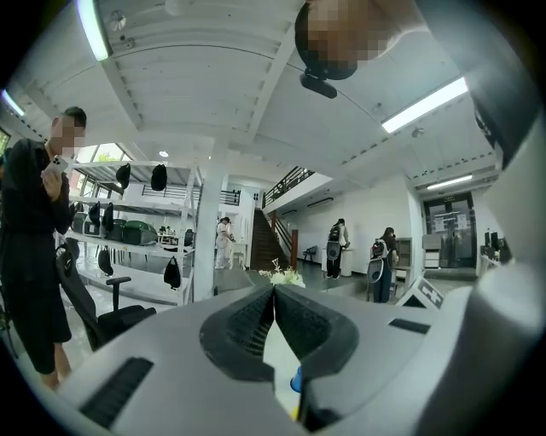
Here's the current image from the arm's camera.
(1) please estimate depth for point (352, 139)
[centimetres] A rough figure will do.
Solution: Around 169 centimetres.
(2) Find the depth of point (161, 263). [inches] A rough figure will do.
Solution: I'd estimate 113 inches.
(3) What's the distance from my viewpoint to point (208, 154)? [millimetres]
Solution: 4505 millimetres.
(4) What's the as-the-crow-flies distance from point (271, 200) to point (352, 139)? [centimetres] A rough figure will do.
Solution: Just about 427 centimetres.
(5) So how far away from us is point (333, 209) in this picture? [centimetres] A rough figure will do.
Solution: 383 centimetres, roughly.
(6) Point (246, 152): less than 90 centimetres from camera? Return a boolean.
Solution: False
